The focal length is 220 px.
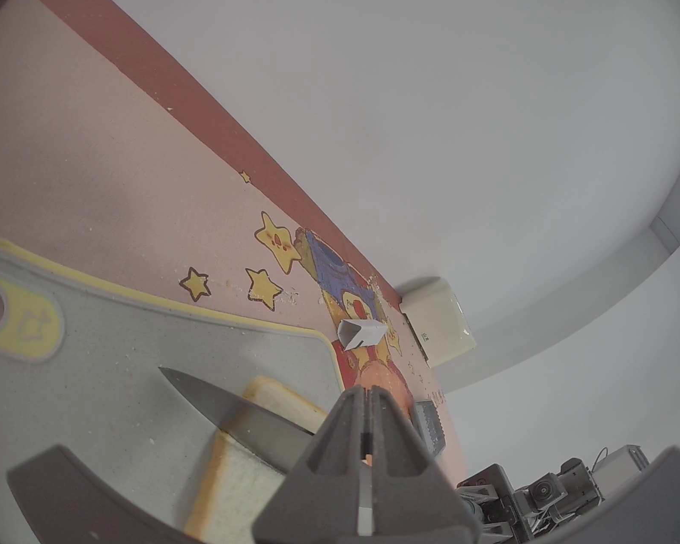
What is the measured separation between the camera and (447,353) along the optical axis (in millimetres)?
606

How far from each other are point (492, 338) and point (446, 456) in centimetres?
114.0

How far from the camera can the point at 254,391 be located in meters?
0.117

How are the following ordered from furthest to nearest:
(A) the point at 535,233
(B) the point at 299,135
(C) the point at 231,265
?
(A) the point at 535,233, (B) the point at 299,135, (C) the point at 231,265

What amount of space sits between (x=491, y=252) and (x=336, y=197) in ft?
1.828

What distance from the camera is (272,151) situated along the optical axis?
1.019ft

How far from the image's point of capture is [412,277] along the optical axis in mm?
658

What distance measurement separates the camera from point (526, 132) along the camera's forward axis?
1.034 ft

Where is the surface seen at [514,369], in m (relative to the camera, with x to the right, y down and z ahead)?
(1.032, 0.583, 1.024)

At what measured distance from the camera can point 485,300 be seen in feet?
3.052

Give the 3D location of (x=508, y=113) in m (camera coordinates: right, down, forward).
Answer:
(0.301, -0.296, 0.288)

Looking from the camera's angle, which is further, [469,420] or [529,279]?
[469,420]

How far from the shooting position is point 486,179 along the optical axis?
40.8 cm

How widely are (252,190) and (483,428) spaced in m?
1.554

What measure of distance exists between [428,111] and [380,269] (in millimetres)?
391

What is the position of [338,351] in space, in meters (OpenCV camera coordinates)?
(-0.002, 0.085, 0.231)

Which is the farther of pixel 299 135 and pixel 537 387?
pixel 537 387

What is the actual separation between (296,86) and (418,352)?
0.654 m

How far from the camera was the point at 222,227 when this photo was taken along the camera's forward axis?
0.548 ft

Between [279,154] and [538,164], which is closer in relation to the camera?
[279,154]

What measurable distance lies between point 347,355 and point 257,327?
126 millimetres

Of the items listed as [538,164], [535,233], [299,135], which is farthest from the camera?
[535,233]

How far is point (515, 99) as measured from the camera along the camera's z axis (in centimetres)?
26.5
